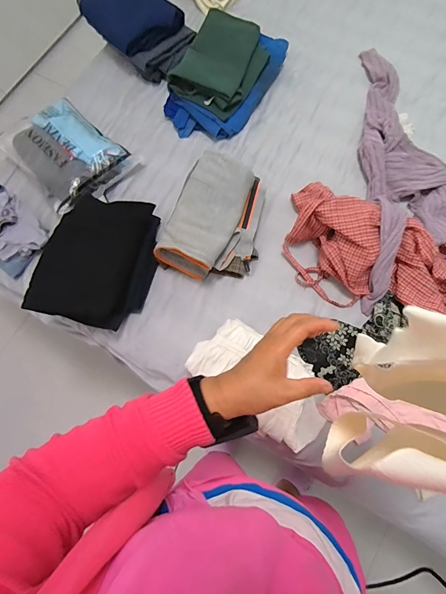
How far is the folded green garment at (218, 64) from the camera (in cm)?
92.0
